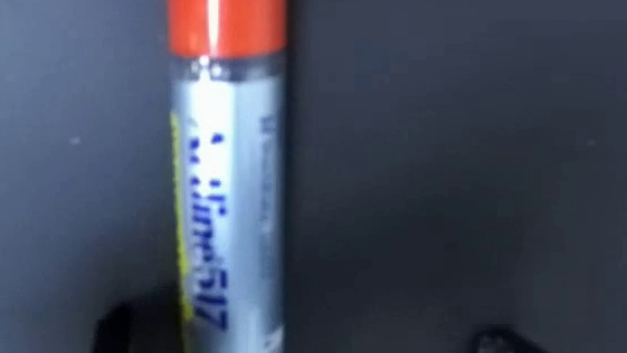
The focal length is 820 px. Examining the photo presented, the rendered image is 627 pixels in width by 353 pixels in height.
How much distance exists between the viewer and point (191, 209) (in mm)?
140

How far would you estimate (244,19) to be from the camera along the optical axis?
13.0 cm

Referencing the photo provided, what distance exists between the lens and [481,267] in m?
0.161

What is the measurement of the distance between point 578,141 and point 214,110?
0.065m

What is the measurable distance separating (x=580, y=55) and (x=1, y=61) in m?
0.097

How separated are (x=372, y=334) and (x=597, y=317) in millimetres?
42

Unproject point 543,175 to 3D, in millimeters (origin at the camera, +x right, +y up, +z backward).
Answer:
(40, 0, -156)

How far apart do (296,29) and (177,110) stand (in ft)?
0.079

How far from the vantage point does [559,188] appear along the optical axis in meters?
0.157

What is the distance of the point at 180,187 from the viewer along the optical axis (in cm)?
14.1

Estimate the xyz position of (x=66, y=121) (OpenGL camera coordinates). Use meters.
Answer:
(-0.044, 0.010, -0.143)

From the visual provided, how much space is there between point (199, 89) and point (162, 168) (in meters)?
0.021

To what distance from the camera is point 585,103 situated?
15.2cm

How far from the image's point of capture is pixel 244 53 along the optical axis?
0.131m

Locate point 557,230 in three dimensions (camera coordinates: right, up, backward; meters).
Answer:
(0.043, -0.010, -0.160)

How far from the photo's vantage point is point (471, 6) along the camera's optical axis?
14.4cm

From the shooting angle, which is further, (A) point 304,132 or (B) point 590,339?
(B) point 590,339

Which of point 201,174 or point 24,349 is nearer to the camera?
point 201,174

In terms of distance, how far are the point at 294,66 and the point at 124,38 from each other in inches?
1.16

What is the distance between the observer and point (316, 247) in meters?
0.157

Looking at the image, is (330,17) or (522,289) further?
(522,289)
